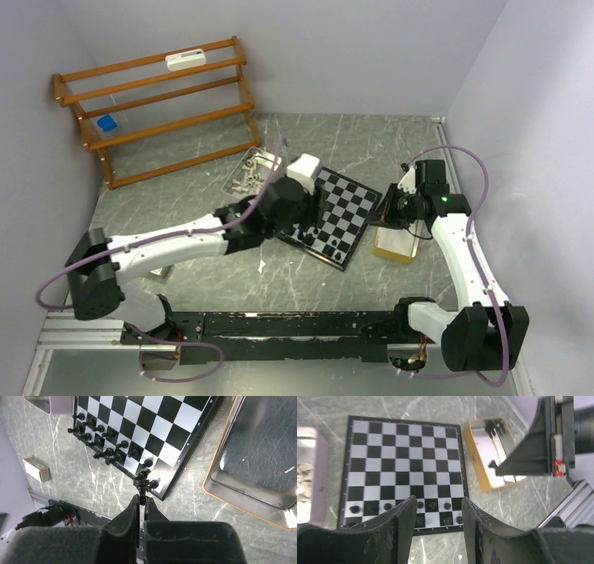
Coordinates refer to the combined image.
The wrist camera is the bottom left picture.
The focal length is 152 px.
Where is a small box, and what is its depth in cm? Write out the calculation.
Location: (37, 469)
Edge pixels: (23, 459), (50, 479)
Size in pixels = sqrt((50 - 23)^2 + (479 - 459)^2) = 34 px
Actual size ≈ 12.1 cm
Depth = focal length * actual size / size in pixels = 152 * 12.1 / 34 = 54.1 cm
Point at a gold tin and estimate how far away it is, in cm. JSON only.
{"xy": [252, 455], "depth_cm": 20.8}
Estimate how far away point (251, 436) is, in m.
0.20
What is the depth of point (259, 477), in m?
0.21
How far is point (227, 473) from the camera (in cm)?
23.3
